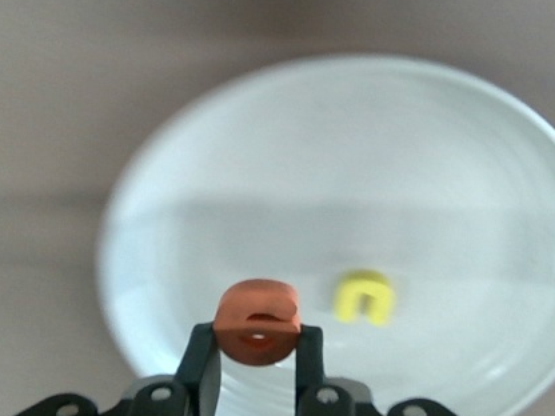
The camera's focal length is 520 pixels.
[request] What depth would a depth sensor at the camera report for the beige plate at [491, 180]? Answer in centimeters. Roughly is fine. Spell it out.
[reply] Twenty centimetres
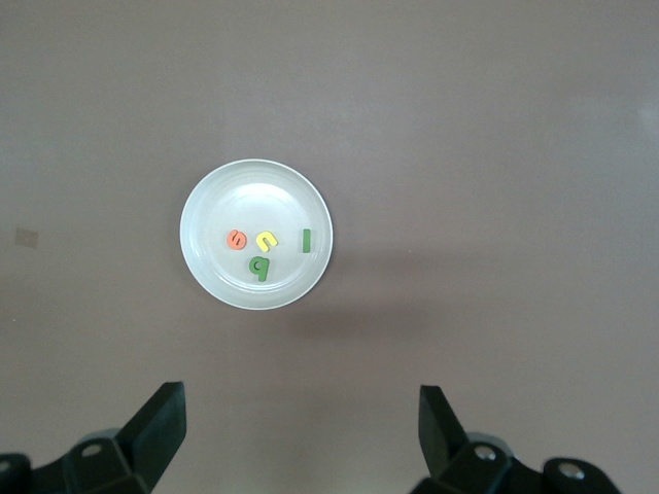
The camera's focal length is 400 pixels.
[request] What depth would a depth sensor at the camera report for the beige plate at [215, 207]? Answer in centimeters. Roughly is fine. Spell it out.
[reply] Fifty-three centimetres
